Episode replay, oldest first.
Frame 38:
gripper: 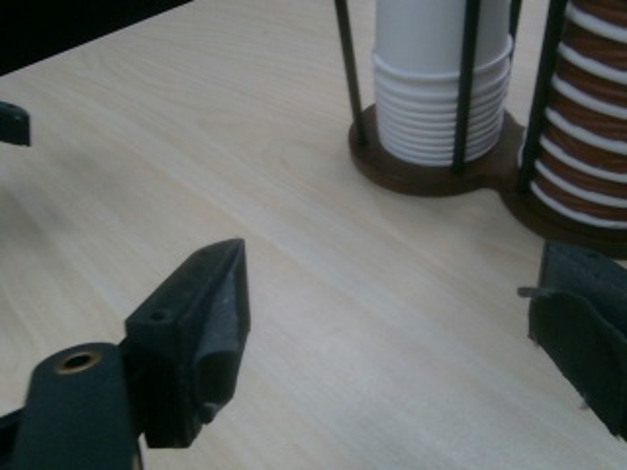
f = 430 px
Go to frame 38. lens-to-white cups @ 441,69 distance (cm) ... 20
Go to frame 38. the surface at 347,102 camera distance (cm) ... 33
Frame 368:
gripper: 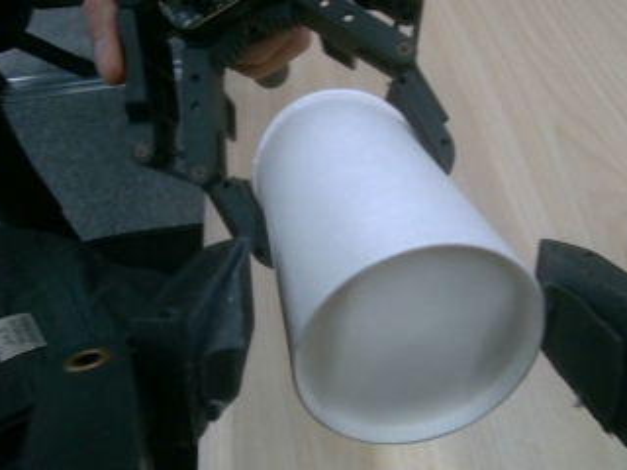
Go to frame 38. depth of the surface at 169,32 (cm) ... 51
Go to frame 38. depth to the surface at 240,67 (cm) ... 41
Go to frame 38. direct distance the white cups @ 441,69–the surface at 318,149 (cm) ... 11
